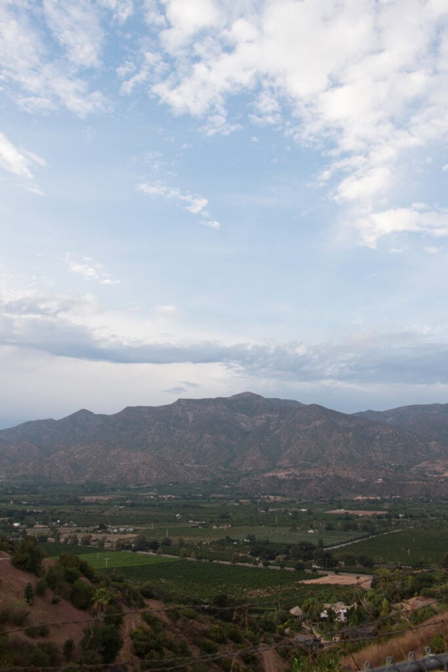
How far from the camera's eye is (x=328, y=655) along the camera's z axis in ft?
31.7

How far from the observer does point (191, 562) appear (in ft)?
205

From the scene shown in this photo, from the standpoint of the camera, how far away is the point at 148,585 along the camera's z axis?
39.2 m

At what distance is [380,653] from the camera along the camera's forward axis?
7.73 metres

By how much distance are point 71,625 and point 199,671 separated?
17.5 feet

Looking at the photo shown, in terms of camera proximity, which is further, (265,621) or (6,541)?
(265,621)

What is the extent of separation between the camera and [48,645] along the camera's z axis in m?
17.2

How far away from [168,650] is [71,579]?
578 cm

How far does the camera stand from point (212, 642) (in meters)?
23.5

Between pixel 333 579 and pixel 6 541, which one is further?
pixel 333 579

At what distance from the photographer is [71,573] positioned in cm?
2361

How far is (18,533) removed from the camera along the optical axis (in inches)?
2985

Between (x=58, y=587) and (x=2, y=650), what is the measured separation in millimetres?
6468

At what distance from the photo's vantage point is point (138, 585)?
4228 cm

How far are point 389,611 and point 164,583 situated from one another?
94.6 ft

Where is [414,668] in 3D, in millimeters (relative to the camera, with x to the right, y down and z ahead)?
(1948, 3391, 5109)

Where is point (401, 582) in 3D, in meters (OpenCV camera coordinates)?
(12.75, 17.67, 35.91)

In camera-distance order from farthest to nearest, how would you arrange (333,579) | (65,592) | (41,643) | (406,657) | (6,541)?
(333,579) > (6,541) > (65,592) > (41,643) > (406,657)

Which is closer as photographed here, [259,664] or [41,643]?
[41,643]

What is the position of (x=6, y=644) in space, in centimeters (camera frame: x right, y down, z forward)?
(-697, 988, 1606)

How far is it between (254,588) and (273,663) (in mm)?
24941

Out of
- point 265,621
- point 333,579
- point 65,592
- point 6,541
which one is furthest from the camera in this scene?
point 333,579

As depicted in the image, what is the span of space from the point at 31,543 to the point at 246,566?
4311cm
